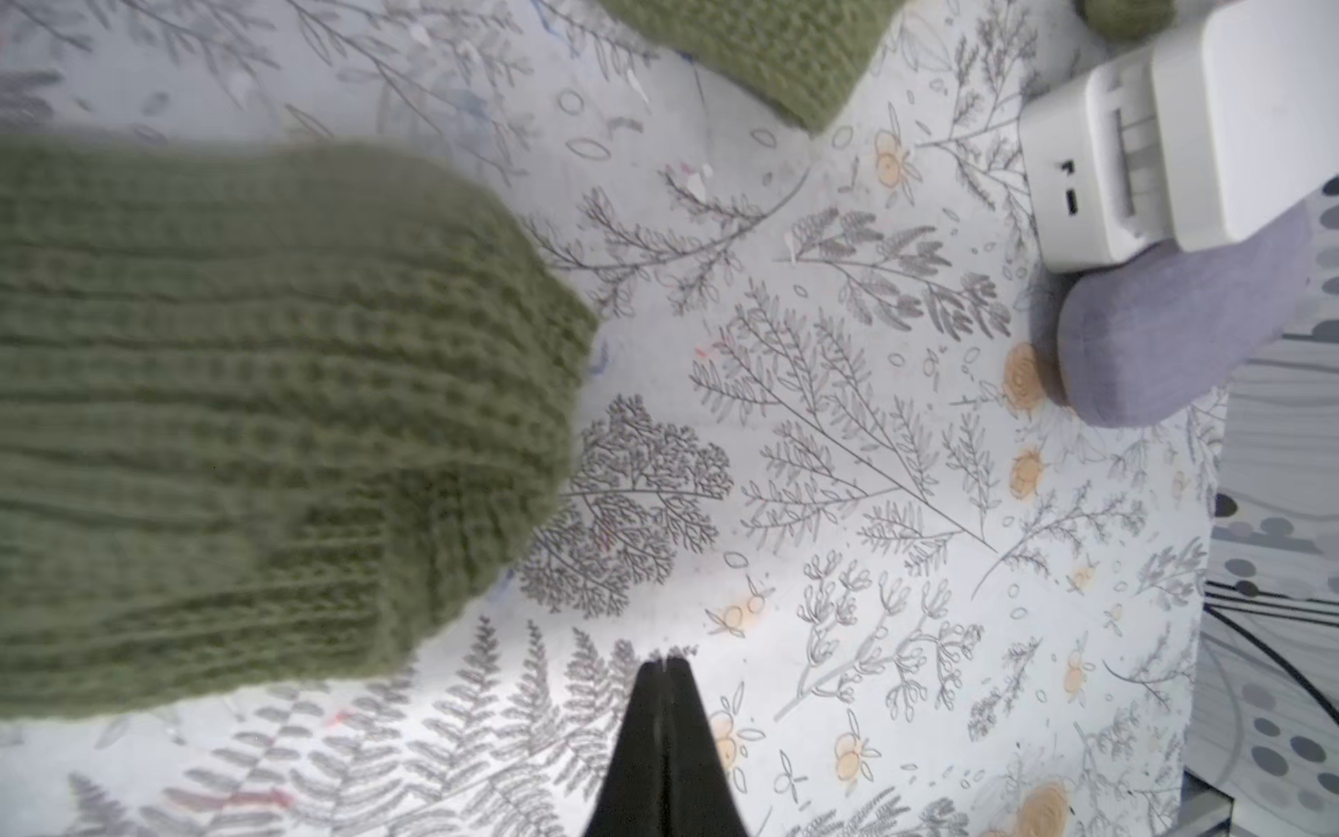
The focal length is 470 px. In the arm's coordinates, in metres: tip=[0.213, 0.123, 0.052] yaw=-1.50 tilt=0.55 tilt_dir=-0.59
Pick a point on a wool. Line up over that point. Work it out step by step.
Wool: pixel (295, 338)
Where the gripper would land: (612, 598)
Error right in the picture ≈ -0.062 m
Error up in the picture ≈ 0.063 m
Picture right, in the arm's axes = (cos(yaw), sin(yaw)) = (cos(-1.50), sin(-1.50)) = (0.071, -0.997)
Picture up, in the arm's axes = (-sin(yaw), cos(yaw)) = (0.997, 0.071)
Move = error right · picture right + error up · picture up = -0.062 · (0.071, -0.997) + 0.063 · (0.997, 0.071) = (0.058, 0.066) m
Target = tip + move = (0.213, 0.123) + (0.058, 0.066) = (0.271, 0.189) m
Length of the move = √(0.058² + 0.066²) = 0.088 m
Lined up before the move (within 0.02 m)? 0.088 ≥ 0.02, so no
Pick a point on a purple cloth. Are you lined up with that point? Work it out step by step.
Purple cloth: pixel (1169, 318)
Where the gripper would land: (612, 598)
Error right in the picture ≈ 0.201 m
Error up in the picture ≈ 0.084 m
Picture right, in the arm's axes = (cos(yaw), sin(yaw)) = (cos(-1.50), sin(-1.50)) = (0.071, -0.997)
Picture up, in the arm's axes = (-sin(yaw), cos(yaw)) = (0.997, 0.071)
Move = error right · picture right + error up · picture up = 0.201 · (0.071, -0.997) + 0.084 · (0.997, 0.071) = (0.098, -0.194) m
Target = tip + move = (0.213, 0.123) + (0.098, -0.194) = (0.311, -0.071) m
Length of the move = √(0.098² + (-0.194)²) = 0.217 m
Lined up (within 0.02 m)? 0.217 ≥ 0.02, so no
